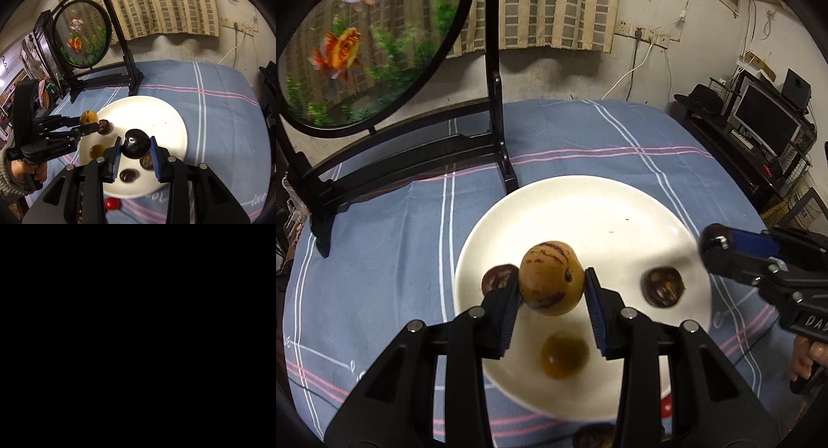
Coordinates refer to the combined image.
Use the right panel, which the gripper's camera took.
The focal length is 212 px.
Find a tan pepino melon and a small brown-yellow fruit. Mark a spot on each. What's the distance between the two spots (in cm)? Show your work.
Tan pepino melon: at (551, 278), depth ≈ 9.9 cm
Small brown-yellow fruit: at (564, 354), depth ≈ 13.1 cm
Gap across the image ≈ 7.1 cm
Depth gap = 13.1 - 9.9 = 3.2 cm
Straight-line distance = sqrt(gap across the image^2 + depth gap^2) = sqrt(7.1^2 + 3.2^2) = 7.8 cm
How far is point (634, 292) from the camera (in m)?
0.199
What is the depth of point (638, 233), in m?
0.241
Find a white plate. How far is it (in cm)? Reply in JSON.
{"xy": [587, 196], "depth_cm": 25.2}
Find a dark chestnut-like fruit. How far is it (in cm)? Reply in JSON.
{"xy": [663, 287], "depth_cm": 17.6}
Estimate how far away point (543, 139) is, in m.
0.335
